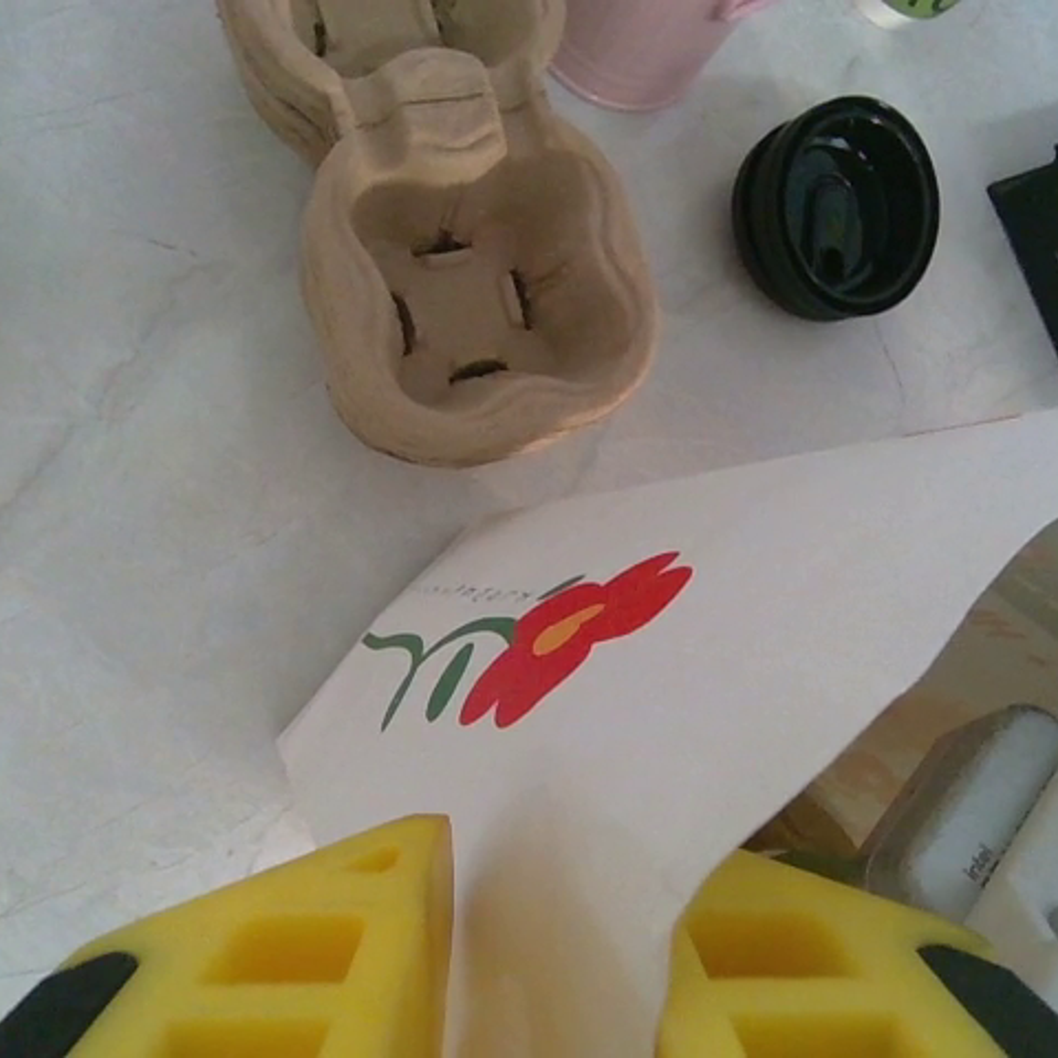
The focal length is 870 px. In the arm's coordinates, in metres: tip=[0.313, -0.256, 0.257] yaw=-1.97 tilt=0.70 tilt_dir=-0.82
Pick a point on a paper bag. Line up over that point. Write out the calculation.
Paper bag: pixel (618, 677)
Spot straight below the gripper: (521, 859)
Gap right in the picture: about 0.017 m
Gap up in the picture: about 0.020 m
Picture right, in the arm's axes = (cos(yaw), sin(yaw)) = (cos(-1.97), sin(-1.97)) = (-0.389, -0.921)
Picture up, in the arm's axes = (-sin(yaw), cos(yaw)) = (0.921, -0.389)
Move = gap right * picture right + gap up * picture up = 0.017 * (-0.389, -0.921) + 0.020 * (0.921, -0.389) = (0.012, -0.023) m
Goal = tip + move = (0.313, -0.256) + (0.012, -0.023) = (0.325, -0.279) m
Distance to move = sqrt(0.012^2 + (-0.023)^2) = 0.026 m
Already lined up (within 0.02 m)? 0.026 >= 0.02, so no
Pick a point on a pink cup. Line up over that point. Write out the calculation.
Pink cup: pixel (631, 54)
Spot straight below the gripper: (521, 859)
Gap right in the picture: about 0.116 m
Gap up in the picture: about 0.273 m
Picture right, in the arm's axes = (cos(yaw), sin(yaw)) = (cos(-1.97), sin(-1.97)) = (-0.389, -0.921)
Picture up, in the arm's axes = (-sin(yaw), cos(yaw)) = (0.921, -0.389)
Move = gap right * picture right + gap up * picture up = 0.116 * (-0.389, -0.921) + 0.273 * (0.921, -0.389) = (0.206, -0.213) m
Goal = tip + move = (0.313, -0.256) + (0.206, -0.213) = (0.519, -0.469) m
Distance to move = sqrt(0.206^2 + (-0.213)^2) = 0.296 m
Already lined up (within 0.02 m)? 0.296 >= 0.02, so no
